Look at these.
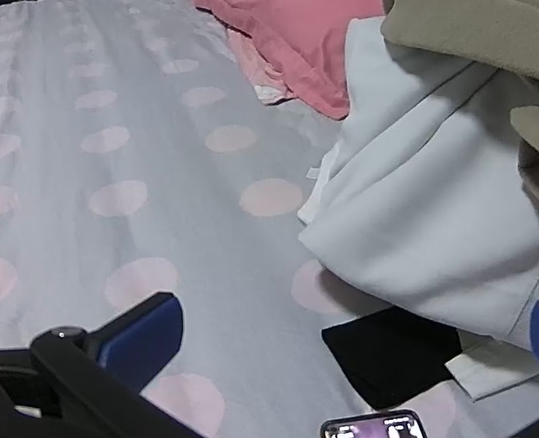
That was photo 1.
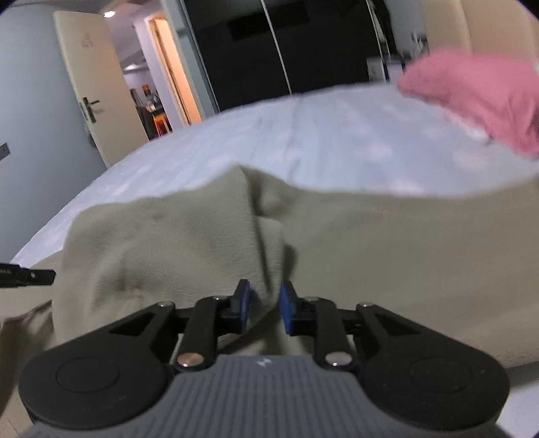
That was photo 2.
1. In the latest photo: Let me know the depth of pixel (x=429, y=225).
206 millimeters.
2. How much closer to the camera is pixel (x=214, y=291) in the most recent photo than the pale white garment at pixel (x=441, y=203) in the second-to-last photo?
278 millimeters.
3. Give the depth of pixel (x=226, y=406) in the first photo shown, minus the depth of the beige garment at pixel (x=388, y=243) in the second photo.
223 millimeters.
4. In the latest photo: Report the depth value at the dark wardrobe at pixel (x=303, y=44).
1856 millimeters.
